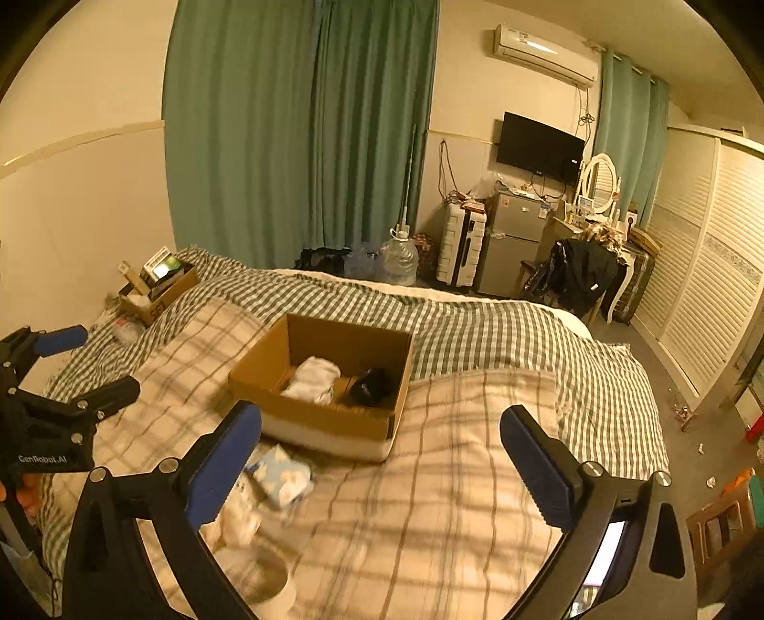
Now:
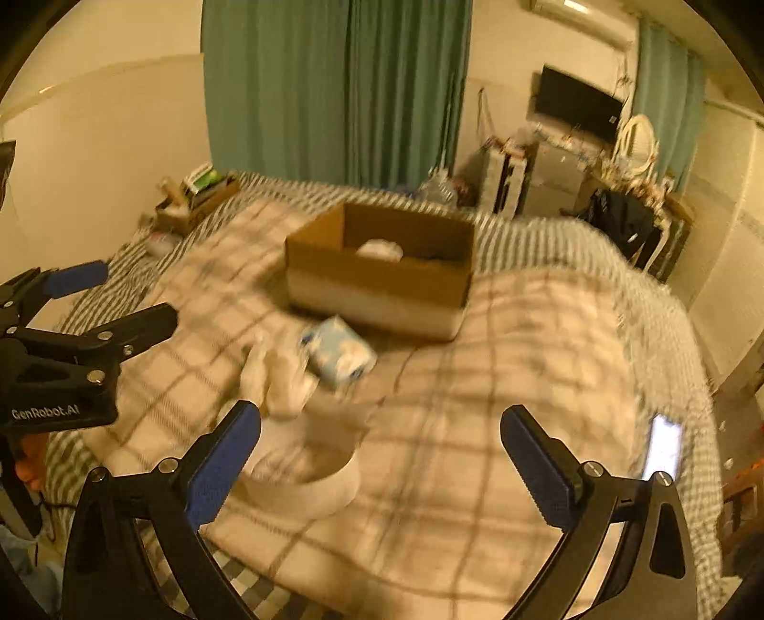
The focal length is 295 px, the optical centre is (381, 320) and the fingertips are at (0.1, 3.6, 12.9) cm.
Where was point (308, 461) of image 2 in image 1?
[260, 574]
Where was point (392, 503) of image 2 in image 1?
[319, 611]
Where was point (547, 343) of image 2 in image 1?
[472, 464]
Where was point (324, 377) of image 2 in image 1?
[271, 501]
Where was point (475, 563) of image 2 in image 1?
out of view
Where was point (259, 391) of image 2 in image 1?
[217, 527]
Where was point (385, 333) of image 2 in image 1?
[325, 454]
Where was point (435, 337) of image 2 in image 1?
[368, 459]
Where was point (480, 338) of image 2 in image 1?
[410, 459]
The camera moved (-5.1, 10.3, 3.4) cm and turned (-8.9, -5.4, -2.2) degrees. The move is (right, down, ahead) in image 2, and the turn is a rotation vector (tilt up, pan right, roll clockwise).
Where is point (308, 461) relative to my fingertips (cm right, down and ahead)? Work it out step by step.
In image 1: (260, 574)
Lens distortion: too large to triangulate
Estimated depth ~ 19.3 cm
Right of the camera ~ -5.4 cm
Down from the camera ~ 10.3 cm
Offset = (right, down, depth) - fingertips = (-5.4, 10.3, 19.3) - (0.1, 3.6, 12.9) = (-5.5, 6.7, 6.4) cm
Is that point where the fingertips would close? no
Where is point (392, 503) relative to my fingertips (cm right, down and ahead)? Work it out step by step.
In image 1: (319, 611)
Lens distortion: too large to triangulate
Estimated depth ~ 15.4 cm
Right of the camera ~ 0.6 cm
Down from the camera ~ 11.2 cm
Offset = (right, down, depth) - fingertips = (0.6, 11.2, 15.4) - (0.1, 3.6, 12.9) = (0.5, 7.6, 2.5) cm
Is that point where the fingertips would close? no
